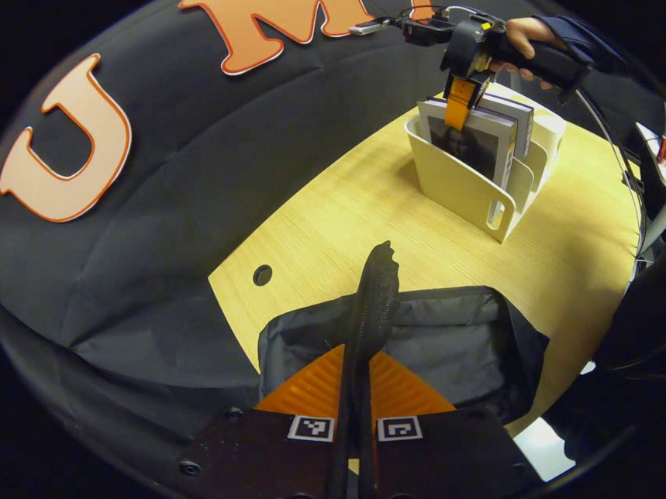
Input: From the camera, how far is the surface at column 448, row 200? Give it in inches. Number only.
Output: 19
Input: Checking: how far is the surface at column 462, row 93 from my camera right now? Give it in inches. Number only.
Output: 9
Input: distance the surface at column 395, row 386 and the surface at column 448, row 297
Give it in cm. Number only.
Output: 31
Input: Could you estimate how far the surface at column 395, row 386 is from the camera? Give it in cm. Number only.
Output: 9
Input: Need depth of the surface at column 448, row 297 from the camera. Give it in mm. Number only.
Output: 361
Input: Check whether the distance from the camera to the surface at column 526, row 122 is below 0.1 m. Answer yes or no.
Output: no
